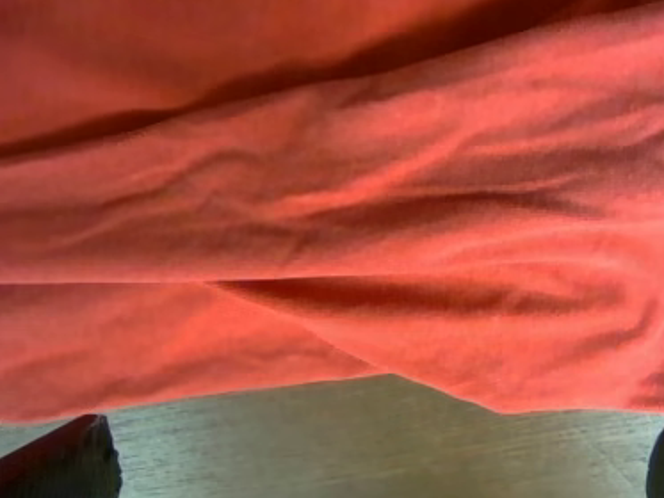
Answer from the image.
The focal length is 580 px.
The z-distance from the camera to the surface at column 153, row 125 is 8 inches.
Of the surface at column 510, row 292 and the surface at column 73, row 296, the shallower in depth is the surface at column 510, row 292.
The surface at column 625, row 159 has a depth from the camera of 7 inches.
